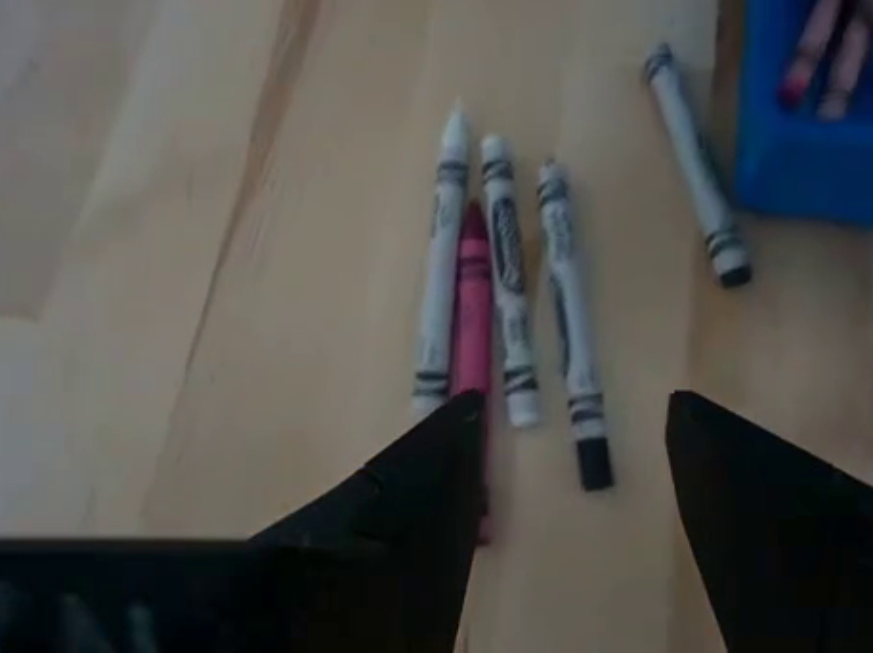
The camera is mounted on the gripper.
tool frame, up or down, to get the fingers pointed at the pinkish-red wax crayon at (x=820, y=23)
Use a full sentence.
To aim directly at the pinkish-red wax crayon at (x=820, y=23), the end effector must shift, in its own frame, up.
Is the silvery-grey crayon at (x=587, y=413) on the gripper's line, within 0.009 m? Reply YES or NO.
NO
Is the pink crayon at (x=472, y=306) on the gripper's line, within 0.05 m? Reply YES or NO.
YES
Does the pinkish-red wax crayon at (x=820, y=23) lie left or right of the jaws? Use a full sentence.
To bring the tool in line with the pinkish-red wax crayon at (x=820, y=23), nudge it right.
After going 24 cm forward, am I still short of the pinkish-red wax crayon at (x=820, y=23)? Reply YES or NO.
NO
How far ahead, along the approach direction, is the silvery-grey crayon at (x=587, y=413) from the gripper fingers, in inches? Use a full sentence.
In the pointing direction, the distance still to close between the jaws and the silvery-grey crayon at (x=587, y=413) is 1.6 in.
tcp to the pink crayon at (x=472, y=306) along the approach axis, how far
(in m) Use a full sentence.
The forward offset of the pink crayon at (x=472, y=306) from the gripper's fingertips along the approach axis is 0.058 m.
